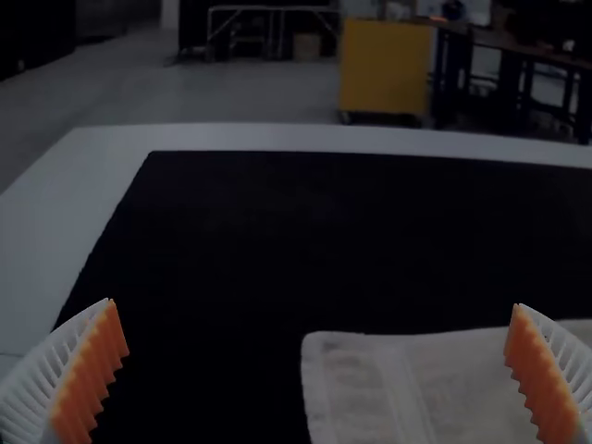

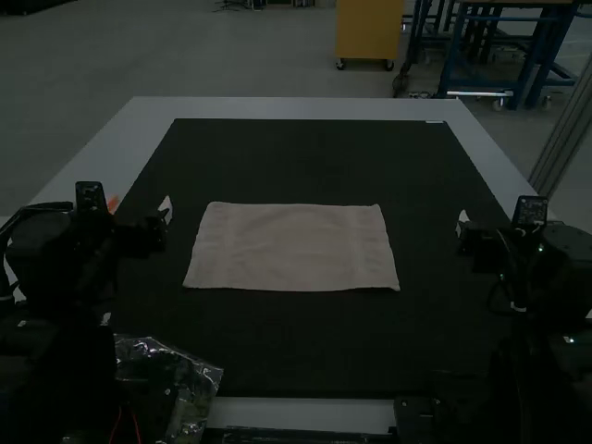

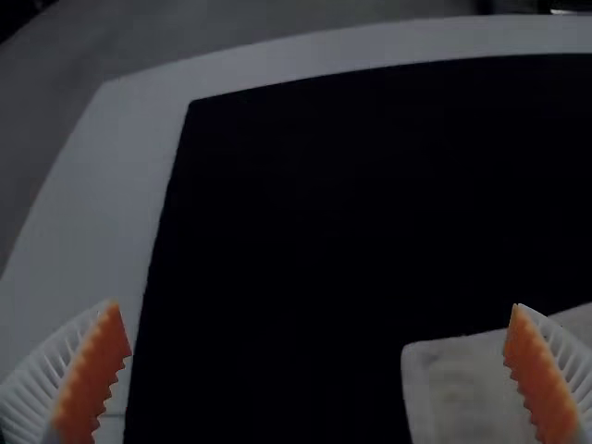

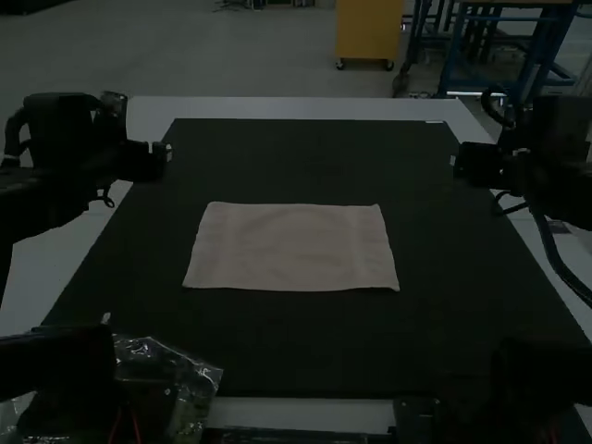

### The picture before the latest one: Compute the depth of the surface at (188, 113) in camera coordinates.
30.4 inches.

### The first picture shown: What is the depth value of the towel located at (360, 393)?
14.9 inches.

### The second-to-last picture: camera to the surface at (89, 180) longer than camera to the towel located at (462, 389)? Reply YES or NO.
YES.

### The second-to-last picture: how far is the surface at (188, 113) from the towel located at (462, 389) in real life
23.8 inches.

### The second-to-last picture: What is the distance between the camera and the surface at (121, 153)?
28.6 inches.

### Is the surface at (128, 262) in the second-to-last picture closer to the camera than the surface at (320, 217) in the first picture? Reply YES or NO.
YES.

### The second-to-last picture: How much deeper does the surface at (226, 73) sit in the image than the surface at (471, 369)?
19.9 inches.

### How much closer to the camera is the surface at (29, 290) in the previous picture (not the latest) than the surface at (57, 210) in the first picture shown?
4.8 inches.

